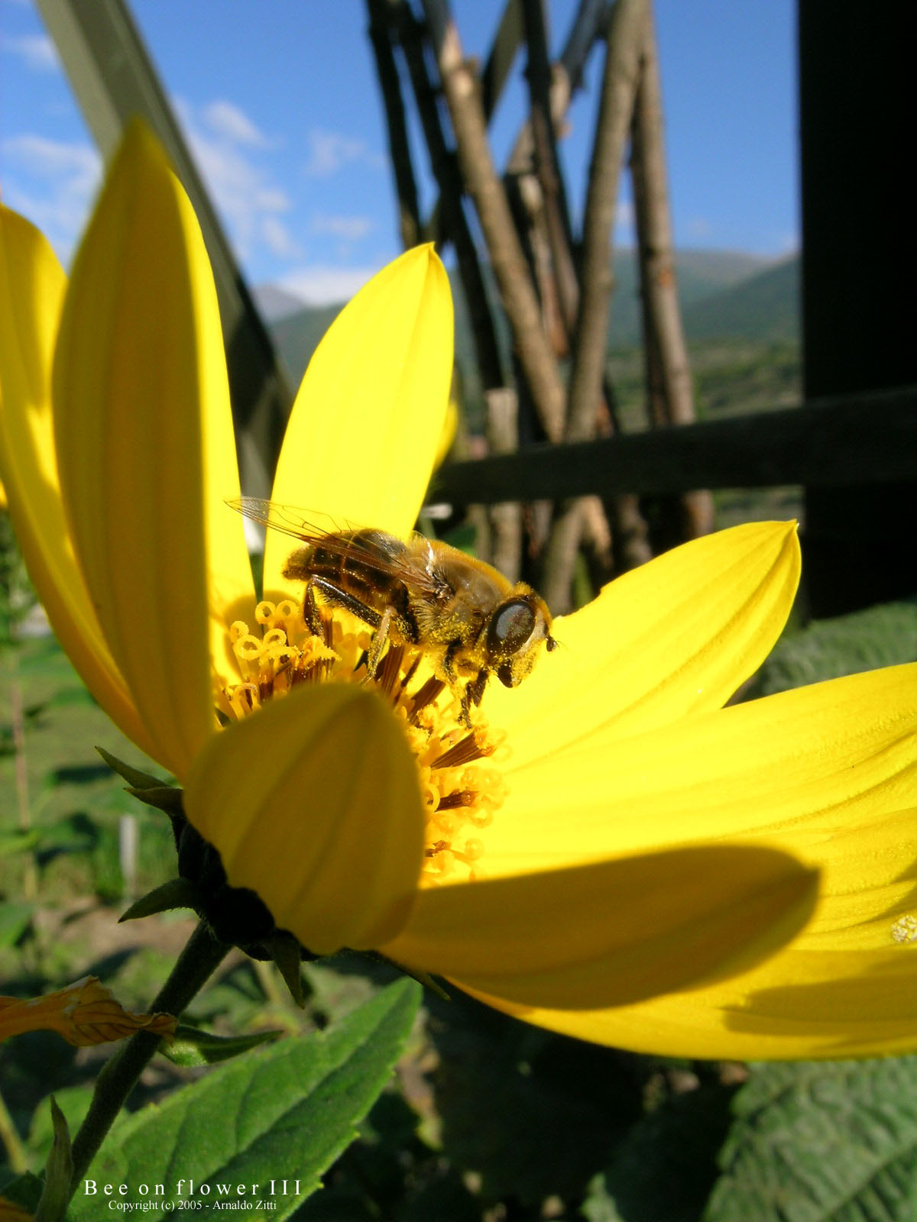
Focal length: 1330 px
Prompt: Guess how far the yellow petal at column 152, row 445 is from the lens.
a: 2.8 cm b: 5.9 cm c: 12.2 cm
Response: b

Prompt: distance from the green leaf at column 212, row 1046 to the yellow petal at column 152, row 445?
a: 7.4 cm b: 12.1 cm c: 2.8 cm d: 4.6 cm
Response: c

